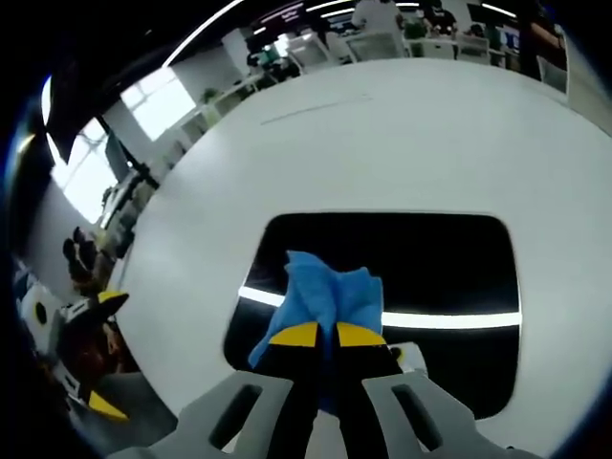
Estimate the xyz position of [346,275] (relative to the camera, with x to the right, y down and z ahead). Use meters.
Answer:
(0.018, 0.026, 0.123)

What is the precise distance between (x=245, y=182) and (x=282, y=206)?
110mm

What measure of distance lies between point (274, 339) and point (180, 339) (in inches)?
6.77

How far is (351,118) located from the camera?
30.1 centimetres

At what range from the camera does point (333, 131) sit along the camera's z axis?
0.29 m

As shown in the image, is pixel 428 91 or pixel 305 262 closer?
pixel 305 262

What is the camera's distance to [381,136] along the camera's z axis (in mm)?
242

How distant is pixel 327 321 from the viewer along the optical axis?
0.11m

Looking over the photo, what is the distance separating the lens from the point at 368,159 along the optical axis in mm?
222

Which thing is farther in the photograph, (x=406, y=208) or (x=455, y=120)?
(x=455, y=120)

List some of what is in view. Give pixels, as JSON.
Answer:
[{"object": "mirror", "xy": [411, 263]}]

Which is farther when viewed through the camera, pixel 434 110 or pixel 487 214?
pixel 434 110

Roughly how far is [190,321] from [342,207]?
20.7 centimetres

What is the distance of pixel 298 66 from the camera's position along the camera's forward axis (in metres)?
1.51

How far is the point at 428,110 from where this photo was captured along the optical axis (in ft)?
0.82

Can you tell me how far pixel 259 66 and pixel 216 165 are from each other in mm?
4016

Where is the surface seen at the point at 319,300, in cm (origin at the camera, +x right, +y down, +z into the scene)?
(0.1, 3.9, 11.4)

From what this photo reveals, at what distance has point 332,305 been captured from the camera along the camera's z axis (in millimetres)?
112
